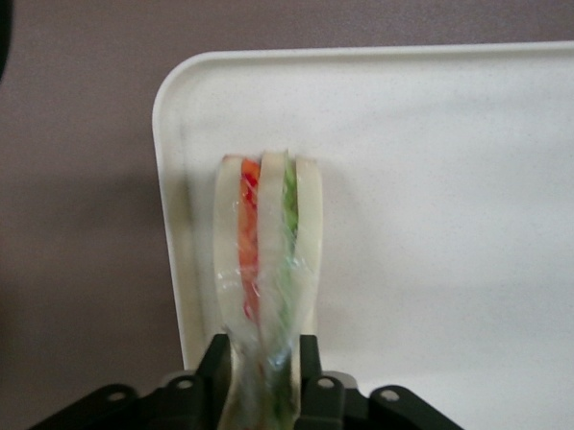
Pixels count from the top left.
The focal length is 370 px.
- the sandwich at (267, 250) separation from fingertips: 48 mm.
